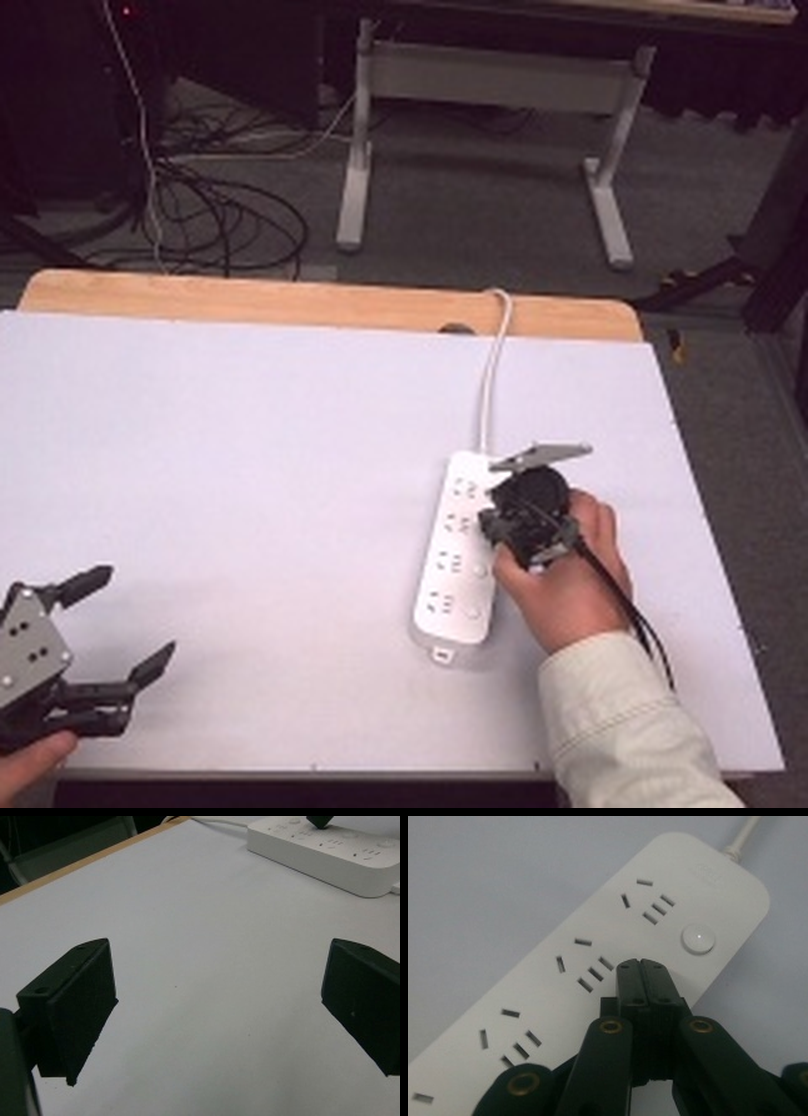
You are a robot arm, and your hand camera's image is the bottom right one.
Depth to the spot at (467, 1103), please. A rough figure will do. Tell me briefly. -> Maybe 10 centimetres.
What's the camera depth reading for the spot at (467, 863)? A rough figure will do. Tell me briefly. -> 17 centimetres from the camera.
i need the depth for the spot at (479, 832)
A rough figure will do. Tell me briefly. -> Depth: 18 centimetres.
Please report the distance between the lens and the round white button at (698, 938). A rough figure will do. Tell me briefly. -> 12 centimetres or so.
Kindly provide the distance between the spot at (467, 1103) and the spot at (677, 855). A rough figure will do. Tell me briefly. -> It's about 14 centimetres.
